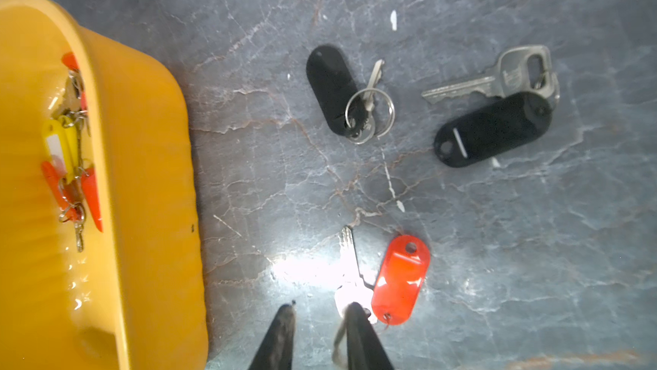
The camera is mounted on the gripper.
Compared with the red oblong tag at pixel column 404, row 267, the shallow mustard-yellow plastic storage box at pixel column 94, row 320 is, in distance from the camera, farther.
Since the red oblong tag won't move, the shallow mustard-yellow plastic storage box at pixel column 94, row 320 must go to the right in the image to meet it.
